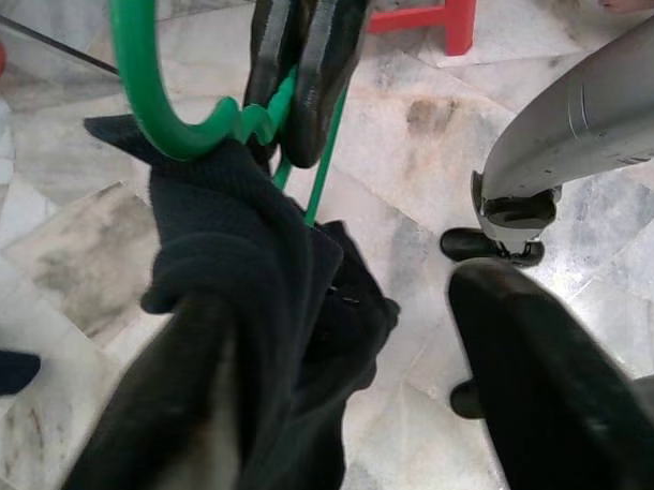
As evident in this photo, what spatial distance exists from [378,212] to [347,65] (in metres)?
0.74

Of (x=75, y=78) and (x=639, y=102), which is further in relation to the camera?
(x=75, y=78)

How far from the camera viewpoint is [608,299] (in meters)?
0.76

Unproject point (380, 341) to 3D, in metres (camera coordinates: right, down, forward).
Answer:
(0.020, 0.036, 0.162)

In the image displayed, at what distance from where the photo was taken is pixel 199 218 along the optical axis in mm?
84

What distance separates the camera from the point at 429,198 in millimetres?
846

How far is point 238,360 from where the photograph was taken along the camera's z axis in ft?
0.22

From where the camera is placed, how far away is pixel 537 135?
0.34 meters

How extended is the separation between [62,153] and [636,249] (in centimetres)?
121.5

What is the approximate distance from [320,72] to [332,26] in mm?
12

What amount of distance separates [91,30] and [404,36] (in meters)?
0.77

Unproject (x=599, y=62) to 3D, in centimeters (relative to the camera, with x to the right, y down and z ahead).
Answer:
(18.2, -12.2, 28.8)

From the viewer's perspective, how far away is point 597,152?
304 mm

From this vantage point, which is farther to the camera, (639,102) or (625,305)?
(625,305)

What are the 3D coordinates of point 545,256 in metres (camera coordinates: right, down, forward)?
(0.398, 0.022, 0.786)

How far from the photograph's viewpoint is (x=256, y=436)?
0.07 m

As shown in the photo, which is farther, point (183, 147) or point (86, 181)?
point (86, 181)

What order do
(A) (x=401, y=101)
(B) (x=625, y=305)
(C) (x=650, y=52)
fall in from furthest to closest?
1. (A) (x=401, y=101)
2. (B) (x=625, y=305)
3. (C) (x=650, y=52)

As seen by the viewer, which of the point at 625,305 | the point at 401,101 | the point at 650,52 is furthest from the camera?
the point at 401,101

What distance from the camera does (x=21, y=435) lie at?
901 mm

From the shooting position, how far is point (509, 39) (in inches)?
35.22

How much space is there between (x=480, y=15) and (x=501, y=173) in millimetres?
677
